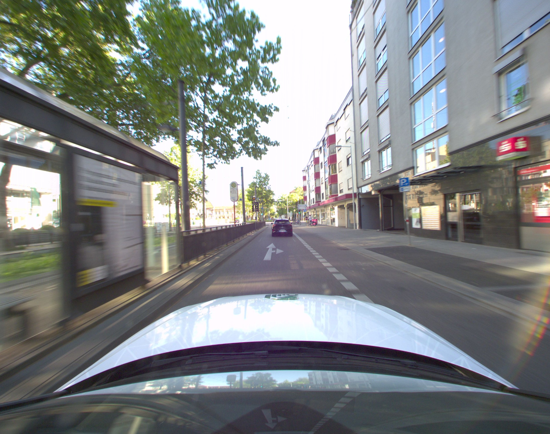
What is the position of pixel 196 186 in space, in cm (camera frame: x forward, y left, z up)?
(3523, 1417, 499)

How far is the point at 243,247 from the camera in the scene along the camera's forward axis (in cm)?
1040

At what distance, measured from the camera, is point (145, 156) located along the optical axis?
13.1ft

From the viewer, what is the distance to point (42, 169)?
12.5 ft

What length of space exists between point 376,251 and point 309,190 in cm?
4465

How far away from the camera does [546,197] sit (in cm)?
678

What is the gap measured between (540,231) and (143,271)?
38.6 ft

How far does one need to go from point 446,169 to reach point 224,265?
9.91 m

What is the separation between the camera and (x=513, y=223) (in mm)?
7461

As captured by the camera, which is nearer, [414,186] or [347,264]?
[347,264]

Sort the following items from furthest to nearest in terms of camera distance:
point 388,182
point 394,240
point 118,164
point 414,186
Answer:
1. point 388,182
2. point 414,186
3. point 394,240
4. point 118,164

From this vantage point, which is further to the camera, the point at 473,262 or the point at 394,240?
the point at 394,240

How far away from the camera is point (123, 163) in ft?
11.1

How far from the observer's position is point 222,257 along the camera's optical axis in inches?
283

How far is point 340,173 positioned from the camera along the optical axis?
88.3 ft

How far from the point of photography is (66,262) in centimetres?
252

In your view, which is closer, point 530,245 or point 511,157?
point 511,157

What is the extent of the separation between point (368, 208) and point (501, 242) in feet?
44.1

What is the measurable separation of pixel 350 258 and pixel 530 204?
688 cm

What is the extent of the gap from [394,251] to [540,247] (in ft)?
15.8

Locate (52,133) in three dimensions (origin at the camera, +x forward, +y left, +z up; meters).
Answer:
(2.41, 2.64, 0.95)

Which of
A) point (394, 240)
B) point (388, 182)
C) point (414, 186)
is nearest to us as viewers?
point (394, 240)

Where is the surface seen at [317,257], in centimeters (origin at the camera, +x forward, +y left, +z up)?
(764, -142, -154)
